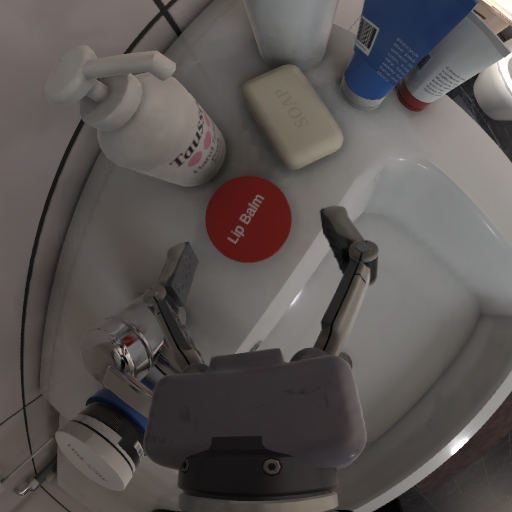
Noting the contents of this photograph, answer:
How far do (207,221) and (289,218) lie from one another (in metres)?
0.053

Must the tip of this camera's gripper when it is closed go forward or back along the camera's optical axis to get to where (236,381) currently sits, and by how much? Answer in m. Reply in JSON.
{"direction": "back", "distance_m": 0.074}

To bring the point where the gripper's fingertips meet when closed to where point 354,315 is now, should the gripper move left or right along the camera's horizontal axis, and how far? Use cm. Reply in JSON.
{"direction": "right", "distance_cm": 3.3}

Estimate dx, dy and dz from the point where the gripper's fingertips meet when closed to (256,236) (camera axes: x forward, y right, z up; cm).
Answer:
(2.8, 0.1, 0.6)

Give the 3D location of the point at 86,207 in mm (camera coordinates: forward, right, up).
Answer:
(217, -175, 50)

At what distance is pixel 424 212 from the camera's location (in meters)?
0.218

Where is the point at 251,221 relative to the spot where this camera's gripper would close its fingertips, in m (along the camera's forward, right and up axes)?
(0.028, -0.003, 0.016)

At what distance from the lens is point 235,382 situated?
0.055 m

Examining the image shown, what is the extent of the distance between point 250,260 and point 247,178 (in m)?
0.052

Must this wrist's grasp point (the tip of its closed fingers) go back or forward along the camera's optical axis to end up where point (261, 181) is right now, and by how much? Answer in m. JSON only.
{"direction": "forward", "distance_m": 0.024}

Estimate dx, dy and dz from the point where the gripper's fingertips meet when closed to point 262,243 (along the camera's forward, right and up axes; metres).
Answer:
(0.029, 0.004, 0.002)

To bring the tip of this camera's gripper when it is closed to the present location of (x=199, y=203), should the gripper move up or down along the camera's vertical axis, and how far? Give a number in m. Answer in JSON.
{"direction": "up", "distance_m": 0.037}

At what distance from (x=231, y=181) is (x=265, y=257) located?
53 mm

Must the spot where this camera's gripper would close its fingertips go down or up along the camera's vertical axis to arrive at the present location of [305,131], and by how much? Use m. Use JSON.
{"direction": "up", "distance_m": 0.080}

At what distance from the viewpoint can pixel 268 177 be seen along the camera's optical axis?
191mm

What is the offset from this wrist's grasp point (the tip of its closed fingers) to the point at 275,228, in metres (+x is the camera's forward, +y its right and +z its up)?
(0.026, 0.012, 0.011)

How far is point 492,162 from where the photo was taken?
0.158 meters

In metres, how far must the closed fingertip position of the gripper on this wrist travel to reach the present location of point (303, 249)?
0.075

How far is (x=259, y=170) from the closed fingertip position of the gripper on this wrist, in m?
0.087

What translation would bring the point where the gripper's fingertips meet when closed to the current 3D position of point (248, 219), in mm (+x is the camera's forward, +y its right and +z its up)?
(28, -4, 17)
